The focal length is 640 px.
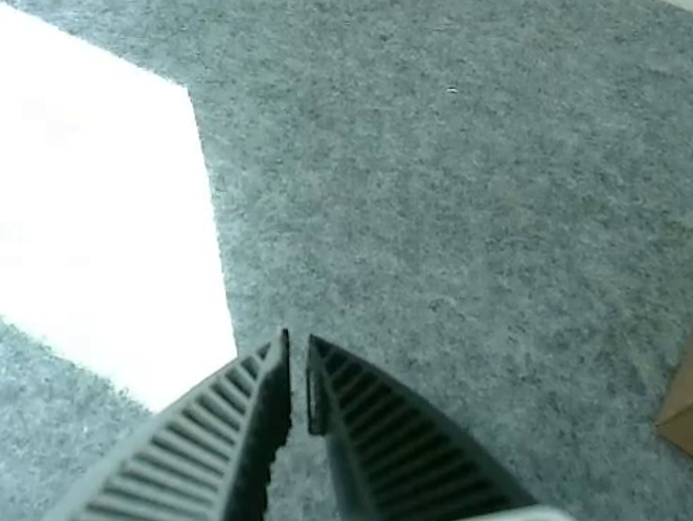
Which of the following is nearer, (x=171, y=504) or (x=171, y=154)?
(x=171, y=504)

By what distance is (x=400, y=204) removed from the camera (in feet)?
0.911

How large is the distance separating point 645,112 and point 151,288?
256 mm

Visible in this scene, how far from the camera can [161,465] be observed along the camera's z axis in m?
0.091

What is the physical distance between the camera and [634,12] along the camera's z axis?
1.188 ft

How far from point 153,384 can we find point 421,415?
0.150m

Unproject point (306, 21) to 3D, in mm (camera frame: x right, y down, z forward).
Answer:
(-20, -123, 328)

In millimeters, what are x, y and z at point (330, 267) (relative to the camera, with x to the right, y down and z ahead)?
(-6, 3, 258)

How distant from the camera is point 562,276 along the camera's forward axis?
0.269 metres

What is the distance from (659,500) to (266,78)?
0.792 feet

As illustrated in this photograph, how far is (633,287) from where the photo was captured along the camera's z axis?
0.887 ft

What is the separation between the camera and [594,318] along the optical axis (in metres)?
0.261

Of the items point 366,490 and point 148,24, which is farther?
point 148,24

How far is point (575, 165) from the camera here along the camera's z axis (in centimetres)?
30.0

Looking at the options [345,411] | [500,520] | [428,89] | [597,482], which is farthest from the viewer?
[428,89]

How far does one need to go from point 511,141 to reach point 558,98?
4.2 centimetres

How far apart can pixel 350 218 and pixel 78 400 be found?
124 mm

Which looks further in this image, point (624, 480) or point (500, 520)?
point (624, 480)

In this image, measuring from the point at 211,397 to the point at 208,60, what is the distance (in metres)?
0.237

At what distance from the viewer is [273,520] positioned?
21.1 centimetres

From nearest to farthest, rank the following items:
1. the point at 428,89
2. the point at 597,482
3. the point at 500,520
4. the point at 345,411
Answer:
the point at 500,520 < the point at 345,411 < the point at 597,482 < the point at 428,89

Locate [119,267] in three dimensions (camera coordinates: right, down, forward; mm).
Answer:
(-88, 3, 248)

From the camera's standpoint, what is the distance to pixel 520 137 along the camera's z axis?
30.5 centimetres
